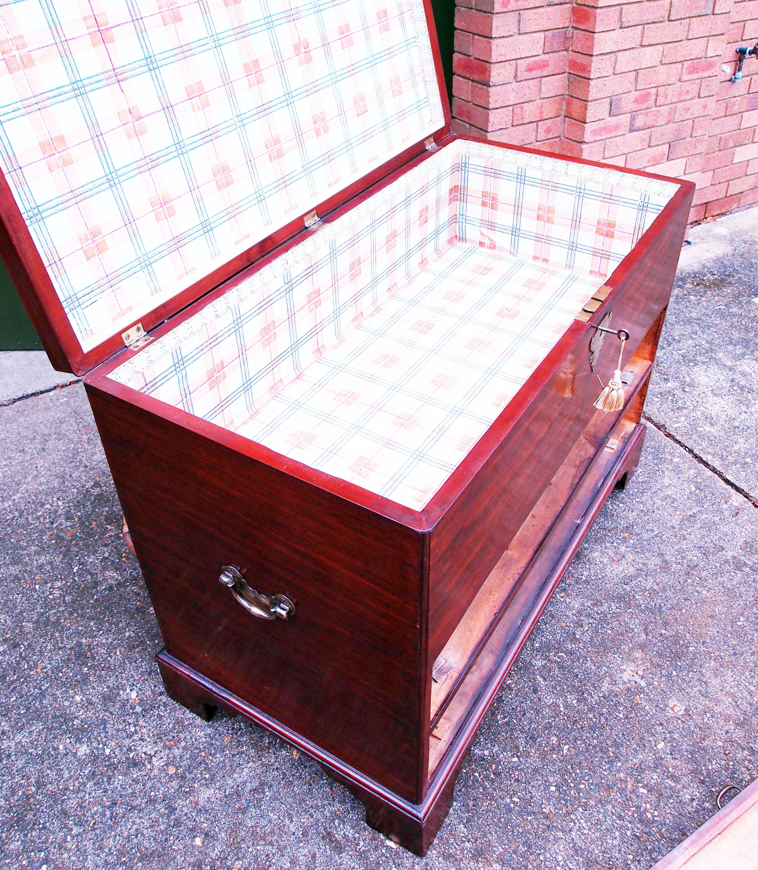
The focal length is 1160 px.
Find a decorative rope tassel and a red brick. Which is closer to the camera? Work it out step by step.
Decorative rope tassel: pixel (612, 390), depth ≈ 217.8 cm
Red brick: pixel (508, 47), depth ≈ 305.2 cm
Compare the depths: 217.8 < 305.2
Closer: decorative rope tassel
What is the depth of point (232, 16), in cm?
213.5
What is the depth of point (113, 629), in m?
2.532
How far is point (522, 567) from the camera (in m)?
2.375
